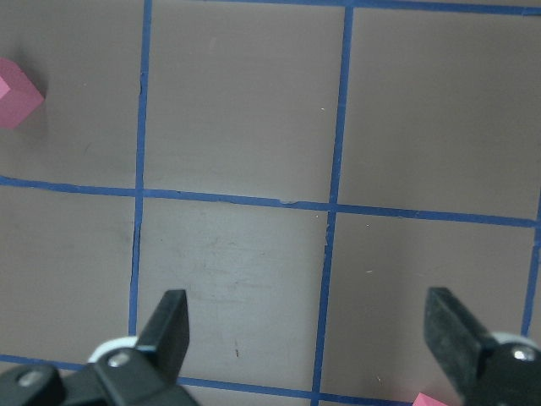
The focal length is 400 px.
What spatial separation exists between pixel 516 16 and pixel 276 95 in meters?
0.278

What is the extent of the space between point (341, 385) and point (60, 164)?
1.448 ft

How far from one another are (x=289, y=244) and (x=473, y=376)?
0.372 meters

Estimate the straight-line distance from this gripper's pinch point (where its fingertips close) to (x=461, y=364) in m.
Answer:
0.062

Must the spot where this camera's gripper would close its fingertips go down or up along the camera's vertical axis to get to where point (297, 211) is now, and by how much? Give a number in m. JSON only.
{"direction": "up", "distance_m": 0.027}

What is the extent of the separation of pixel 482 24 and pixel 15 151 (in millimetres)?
572

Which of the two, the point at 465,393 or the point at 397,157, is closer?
the point at 465,393

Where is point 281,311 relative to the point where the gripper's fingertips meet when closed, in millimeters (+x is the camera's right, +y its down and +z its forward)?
(-7, 96, 324)

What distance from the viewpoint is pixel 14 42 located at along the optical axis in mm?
479

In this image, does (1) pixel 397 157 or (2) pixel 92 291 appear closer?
(1) pixel 397 157

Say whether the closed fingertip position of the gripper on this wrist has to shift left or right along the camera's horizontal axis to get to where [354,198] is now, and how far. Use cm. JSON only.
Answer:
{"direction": "right", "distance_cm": 7.9}

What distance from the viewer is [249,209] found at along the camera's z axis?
0.475 meters

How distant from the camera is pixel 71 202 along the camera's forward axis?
49.1 cm

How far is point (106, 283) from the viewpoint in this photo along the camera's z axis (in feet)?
1.631

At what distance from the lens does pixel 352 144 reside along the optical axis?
0.460 metres

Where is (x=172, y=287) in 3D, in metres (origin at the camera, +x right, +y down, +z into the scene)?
(-0.131, 0.106, 0.491)

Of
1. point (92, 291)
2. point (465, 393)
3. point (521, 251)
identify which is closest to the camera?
point (465, 393)

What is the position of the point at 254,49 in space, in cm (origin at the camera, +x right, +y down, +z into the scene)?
(-2.7, -17.6, 45.9)

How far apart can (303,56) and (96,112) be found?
0.257 m

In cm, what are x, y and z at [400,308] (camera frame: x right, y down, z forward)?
(14.7, 12.7, 47.2)

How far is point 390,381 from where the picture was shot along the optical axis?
0.481 meters

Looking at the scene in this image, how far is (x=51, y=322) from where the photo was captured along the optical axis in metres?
0.508

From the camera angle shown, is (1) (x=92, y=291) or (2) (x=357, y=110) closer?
(2) (x=357, y=110)

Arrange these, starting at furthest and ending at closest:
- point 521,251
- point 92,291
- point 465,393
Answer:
point 92,291
point 521,251
point 465,393

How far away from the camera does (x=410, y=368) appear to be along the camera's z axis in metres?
0.478

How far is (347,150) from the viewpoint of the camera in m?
0.461

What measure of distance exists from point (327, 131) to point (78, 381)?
0.399m
